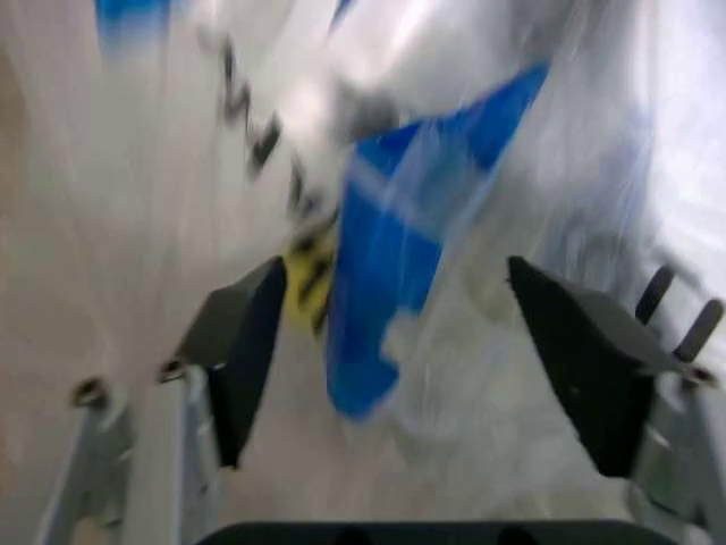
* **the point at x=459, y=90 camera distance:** 20.7 centimeters
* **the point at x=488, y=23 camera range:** 19.6 centimeters
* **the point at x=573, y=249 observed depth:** 16.9 centimeters
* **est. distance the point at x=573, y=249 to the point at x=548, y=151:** 5.2 centimeters
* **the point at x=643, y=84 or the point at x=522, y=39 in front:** The point at x=643, y=84
